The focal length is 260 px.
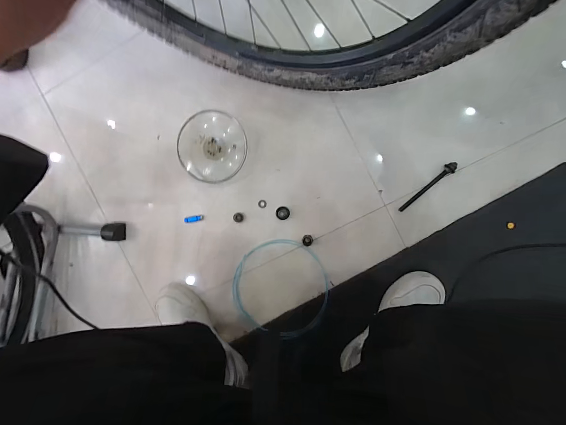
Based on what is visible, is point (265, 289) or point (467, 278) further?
point (265, 289)

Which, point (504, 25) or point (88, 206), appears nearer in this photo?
point (504, 25)

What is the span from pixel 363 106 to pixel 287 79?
0.175 meters

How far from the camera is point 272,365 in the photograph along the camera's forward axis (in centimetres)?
58.0

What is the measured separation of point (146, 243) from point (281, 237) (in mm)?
334

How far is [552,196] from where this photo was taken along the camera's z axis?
0.499 m

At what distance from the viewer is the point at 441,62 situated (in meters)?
0.348

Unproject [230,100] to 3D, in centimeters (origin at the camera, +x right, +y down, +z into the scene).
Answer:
(-11.7, -25.0, 58.9)

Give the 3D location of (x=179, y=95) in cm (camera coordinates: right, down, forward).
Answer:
(-23.7, -26.8, 60.4)

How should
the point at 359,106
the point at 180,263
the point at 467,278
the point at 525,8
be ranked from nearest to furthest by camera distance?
1. the point at 525,8
2. the point at 467,278
3. the point at 359,106
4. the point at 180,263

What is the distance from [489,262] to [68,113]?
93.3cm

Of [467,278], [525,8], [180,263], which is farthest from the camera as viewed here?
[180,263]

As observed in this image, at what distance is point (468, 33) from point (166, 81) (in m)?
0.579

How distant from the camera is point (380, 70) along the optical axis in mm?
409

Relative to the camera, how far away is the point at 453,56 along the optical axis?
13.10 inches

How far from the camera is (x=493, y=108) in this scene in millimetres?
549

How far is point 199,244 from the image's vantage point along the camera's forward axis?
621 mm

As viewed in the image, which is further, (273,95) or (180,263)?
(180,263)

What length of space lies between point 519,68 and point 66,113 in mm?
998

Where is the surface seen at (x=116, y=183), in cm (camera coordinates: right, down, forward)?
(-41.0, -7.1, 65.0)

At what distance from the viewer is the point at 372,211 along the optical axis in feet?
1.910

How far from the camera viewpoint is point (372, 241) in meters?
0.592

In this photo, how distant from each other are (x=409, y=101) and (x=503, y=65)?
18.0 cm
